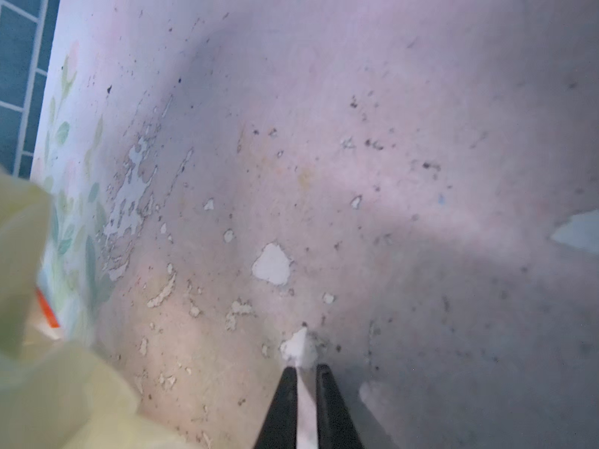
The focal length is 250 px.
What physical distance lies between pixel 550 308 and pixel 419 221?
0.123ft

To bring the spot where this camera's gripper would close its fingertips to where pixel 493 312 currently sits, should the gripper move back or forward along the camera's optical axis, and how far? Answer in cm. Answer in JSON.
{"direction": "back", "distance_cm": 2.4}

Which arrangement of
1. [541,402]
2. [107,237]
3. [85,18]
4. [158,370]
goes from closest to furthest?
[541,402]
[158,370]
[107,237]
[85,18]

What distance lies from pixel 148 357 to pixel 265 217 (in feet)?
0.431

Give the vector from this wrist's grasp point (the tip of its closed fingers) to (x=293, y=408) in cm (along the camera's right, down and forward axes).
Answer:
(-0.2, -0.2, -1.7)

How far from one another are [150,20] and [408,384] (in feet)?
0.889

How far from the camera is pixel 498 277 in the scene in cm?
6.9

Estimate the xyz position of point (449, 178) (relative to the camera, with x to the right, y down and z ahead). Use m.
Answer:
(0.046, -0.013, 0.078)

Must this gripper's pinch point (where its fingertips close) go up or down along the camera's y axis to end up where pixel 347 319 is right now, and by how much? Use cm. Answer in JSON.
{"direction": "up", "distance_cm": 2.1}

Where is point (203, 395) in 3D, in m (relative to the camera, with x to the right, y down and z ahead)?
(-0.052, 0.087, 0.134)

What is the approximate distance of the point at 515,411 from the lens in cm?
6.4

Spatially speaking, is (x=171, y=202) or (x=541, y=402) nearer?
(x=541, y=402)

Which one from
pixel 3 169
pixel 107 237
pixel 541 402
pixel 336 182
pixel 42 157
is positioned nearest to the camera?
pixel 541 402

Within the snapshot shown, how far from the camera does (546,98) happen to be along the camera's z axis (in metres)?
0.067

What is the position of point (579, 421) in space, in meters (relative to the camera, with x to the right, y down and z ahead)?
(0.067, 0.044, 0.057)

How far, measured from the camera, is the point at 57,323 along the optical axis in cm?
27.8

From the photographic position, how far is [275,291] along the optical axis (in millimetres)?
112

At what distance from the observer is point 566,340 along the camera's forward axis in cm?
6.0

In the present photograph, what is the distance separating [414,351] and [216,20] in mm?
186

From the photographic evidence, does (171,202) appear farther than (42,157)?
No

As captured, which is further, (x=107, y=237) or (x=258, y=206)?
(x=107, y=237)

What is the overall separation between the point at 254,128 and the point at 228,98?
2.9cm

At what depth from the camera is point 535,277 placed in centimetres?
6.4

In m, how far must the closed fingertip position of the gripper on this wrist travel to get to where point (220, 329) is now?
0.056

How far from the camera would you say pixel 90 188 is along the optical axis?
249 millimetres

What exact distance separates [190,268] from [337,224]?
9.6 centimetres

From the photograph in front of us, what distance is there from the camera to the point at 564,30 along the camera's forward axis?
6.6 centimetres
